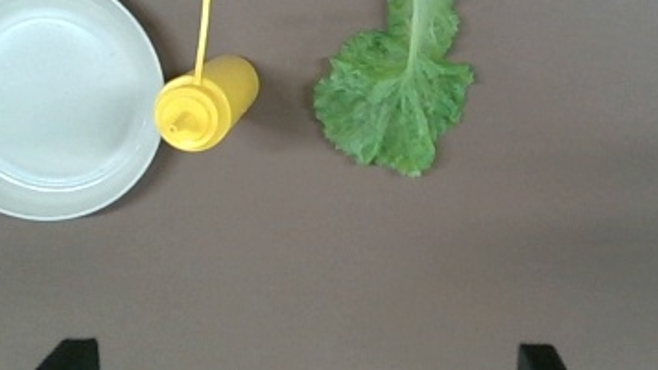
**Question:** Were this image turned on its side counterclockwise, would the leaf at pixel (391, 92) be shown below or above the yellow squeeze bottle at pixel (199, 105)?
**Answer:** Above

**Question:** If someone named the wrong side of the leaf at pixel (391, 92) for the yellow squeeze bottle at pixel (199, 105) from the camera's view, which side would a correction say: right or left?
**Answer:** Left

